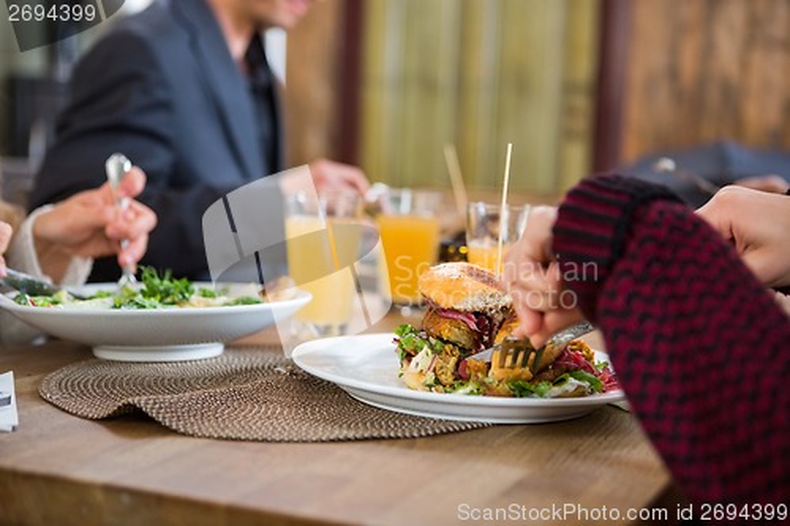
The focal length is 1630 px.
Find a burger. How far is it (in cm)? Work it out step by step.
Location: (477, 329)
Endpoints: (400, 326), (615, 387)
Size in pixels = √((615 − 400)² + (387 − 326)²) = 223 px
Physical size ≈ 17.6 cm
Distance = focal length × physical size / size in pixels = 1630 × 17.6 / 223 = 128.6 cm
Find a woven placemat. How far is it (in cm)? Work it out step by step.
Location: (233, 400)
Endpoints: (43, 381), (482, 425)
Size in pixels = √((482 − 43)² + (425 − 381)²) = 441 px
Physical size ≈ 34.1 cm
Distance = focal length × physical size / size in pixels = 1630 × 34.1 / 441 = 126.0 cm
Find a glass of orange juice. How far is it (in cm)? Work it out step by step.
Location: (324, 256)
Endpoints: (321, 195), (327, 335)
Size in pixels = √((327 − 321)² + (335 − 195)²) = 140 px
Physical size ≈ 14.8 cm
Distance = focal length × physical size / size in pixels = 1630 × 14.8 / 140 = 172.3 cm
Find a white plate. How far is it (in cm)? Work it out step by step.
Location: (391, 390)
Endpoints: (293, 356), (621, 400)
Size in pixels = √((621 − 293)² + (400 − 356)²) = 331 px
Physical size ≈ 25.4 cm
Distance = focal length × physical size / size in pixels = 1630 × 25.4 / 331 = 125.1 cm
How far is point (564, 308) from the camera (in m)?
1.138
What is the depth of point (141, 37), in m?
2.247
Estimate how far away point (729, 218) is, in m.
1.198
